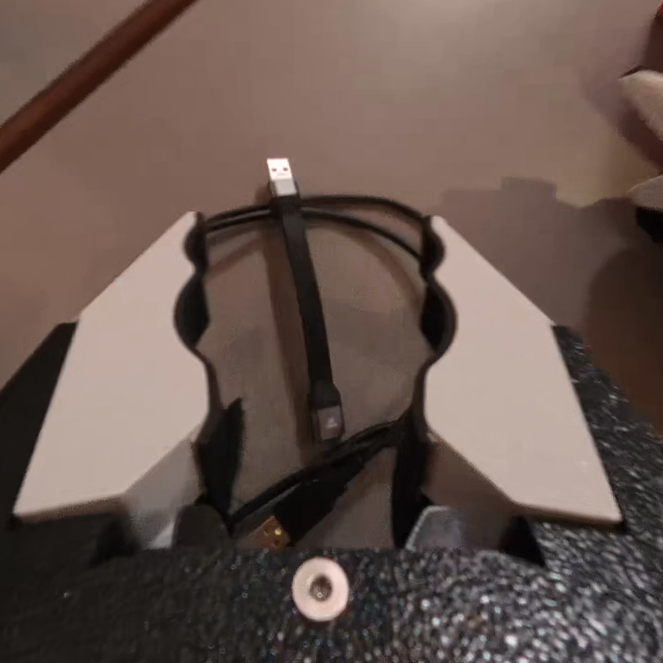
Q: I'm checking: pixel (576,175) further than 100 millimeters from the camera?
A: yes
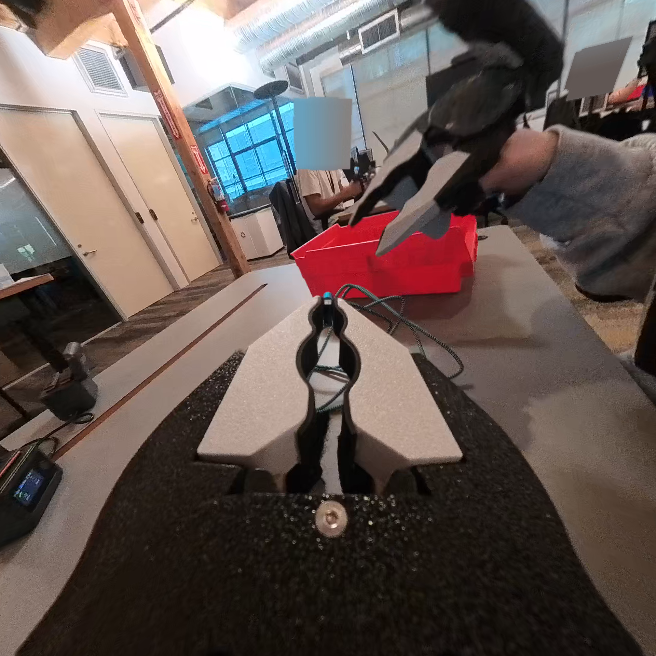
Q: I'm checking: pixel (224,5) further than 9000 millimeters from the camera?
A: no
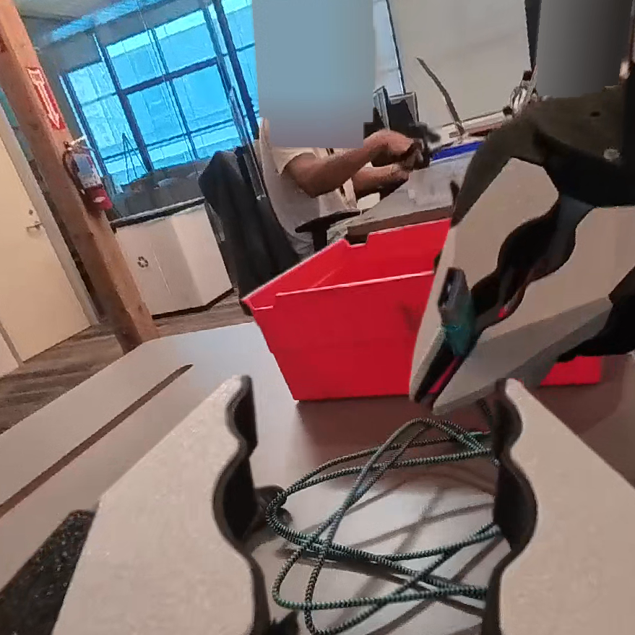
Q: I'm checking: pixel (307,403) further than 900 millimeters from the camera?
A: no
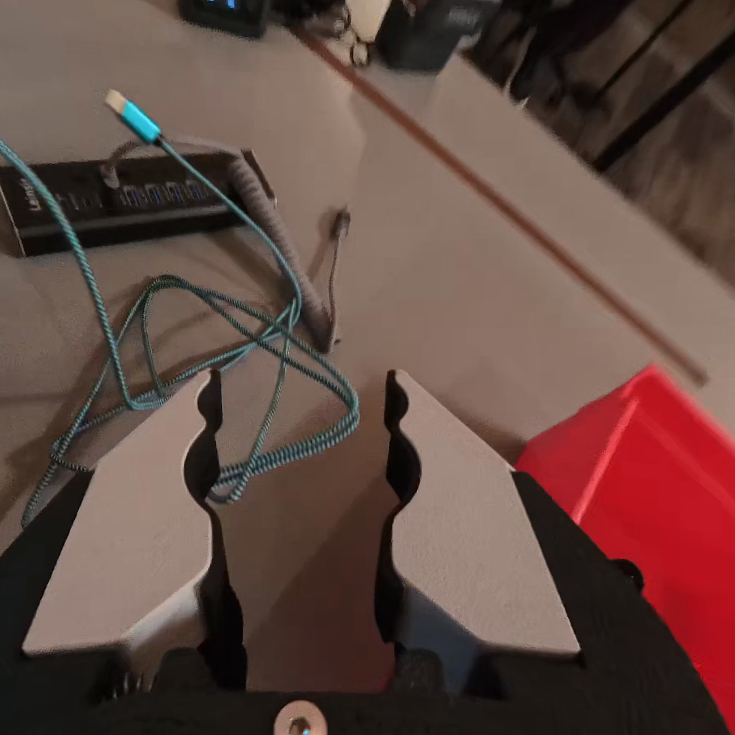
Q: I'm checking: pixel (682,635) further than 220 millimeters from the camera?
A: yes
